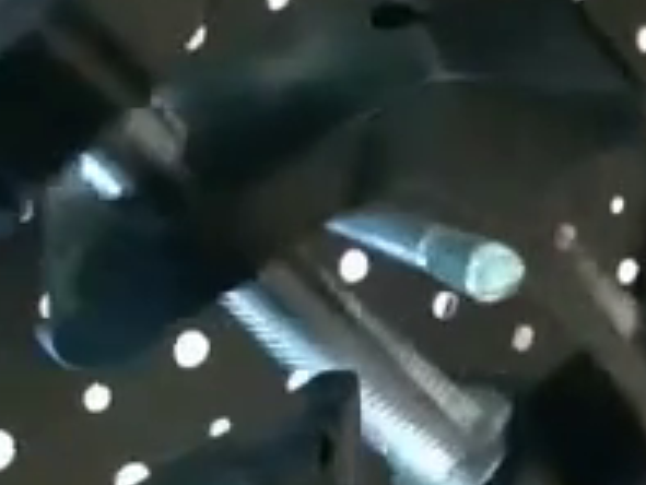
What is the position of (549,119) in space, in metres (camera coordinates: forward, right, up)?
(0.119, 0.026, 0.014)

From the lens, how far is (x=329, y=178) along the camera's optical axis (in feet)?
0.386

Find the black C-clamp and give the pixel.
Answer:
(355, 260)

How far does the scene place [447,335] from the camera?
8.49 inches

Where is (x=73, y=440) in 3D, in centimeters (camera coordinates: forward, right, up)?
(18.9, -4.1, -3.3)

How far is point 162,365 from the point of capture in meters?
0.195

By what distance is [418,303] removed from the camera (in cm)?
21.2

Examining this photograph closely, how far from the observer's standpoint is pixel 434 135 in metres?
0.119

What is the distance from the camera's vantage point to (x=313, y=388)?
10.0cm

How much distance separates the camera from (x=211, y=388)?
0.655 ft

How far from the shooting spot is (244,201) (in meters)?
0.117
